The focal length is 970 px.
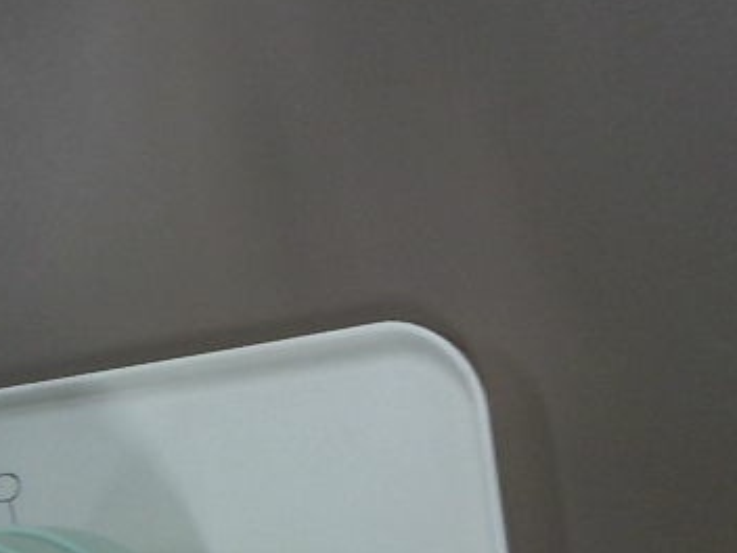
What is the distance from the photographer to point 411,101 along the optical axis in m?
0.36

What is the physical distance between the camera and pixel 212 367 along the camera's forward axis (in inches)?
15.17

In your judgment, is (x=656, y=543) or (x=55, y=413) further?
(x=55, y=413)

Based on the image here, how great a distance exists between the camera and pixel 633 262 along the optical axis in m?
0.32

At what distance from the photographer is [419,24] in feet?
1.17

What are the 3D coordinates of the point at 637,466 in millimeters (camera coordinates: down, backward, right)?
(62, -317, 88)

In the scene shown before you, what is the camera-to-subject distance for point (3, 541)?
1.216 ft

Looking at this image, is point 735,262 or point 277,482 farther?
point 277,482

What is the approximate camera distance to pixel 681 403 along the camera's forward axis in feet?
1.02

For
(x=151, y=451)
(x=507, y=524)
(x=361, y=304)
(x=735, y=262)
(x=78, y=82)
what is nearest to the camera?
(x=735, y=262)

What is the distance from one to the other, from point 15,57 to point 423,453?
0.26 metres

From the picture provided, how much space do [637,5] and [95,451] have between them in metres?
0.28

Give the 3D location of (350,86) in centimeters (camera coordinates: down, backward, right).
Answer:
(-7.2, -36.8, -0.7)

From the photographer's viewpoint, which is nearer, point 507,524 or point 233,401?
point 507,524

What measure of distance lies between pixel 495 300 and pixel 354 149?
80 millimetres

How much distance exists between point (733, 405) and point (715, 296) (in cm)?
3.5

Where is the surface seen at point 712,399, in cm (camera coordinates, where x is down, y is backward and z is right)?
(3.9, -30.8, 11.0)

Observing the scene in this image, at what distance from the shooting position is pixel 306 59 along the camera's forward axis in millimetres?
377

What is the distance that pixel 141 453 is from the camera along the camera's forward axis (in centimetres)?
40.1

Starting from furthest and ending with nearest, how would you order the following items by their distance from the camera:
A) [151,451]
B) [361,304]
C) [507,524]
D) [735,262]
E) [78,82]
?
[78,82] → [151,451] → [361,304] → [507,524] → [735,262]

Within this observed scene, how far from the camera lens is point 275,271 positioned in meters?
0.38

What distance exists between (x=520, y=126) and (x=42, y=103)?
0.22 metres

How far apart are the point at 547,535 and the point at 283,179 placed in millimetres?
165
